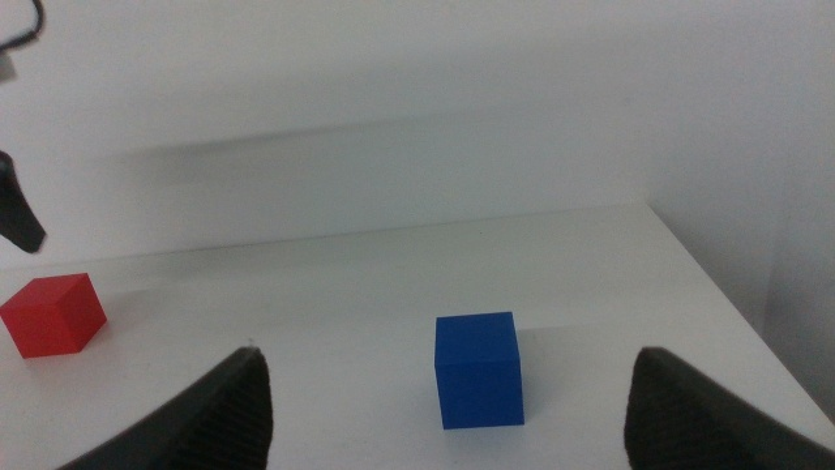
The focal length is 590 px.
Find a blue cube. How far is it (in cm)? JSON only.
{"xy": [479, 370], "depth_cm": 33.9}
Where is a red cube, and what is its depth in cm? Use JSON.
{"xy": [52, 313], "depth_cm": 48.8}
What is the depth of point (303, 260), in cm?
61.9
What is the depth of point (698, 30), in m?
0.577
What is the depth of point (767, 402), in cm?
35.6
